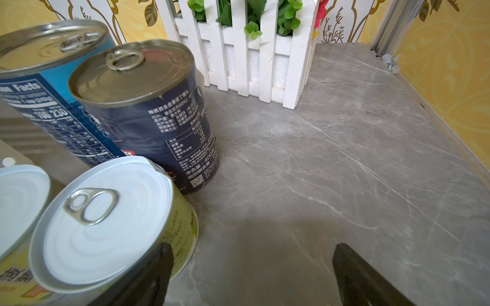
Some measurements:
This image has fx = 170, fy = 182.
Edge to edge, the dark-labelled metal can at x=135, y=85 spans 2.9 in.
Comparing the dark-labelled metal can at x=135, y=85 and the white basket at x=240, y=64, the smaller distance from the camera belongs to the dark-labelled metal can.
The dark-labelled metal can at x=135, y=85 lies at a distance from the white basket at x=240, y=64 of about 6.6 in.
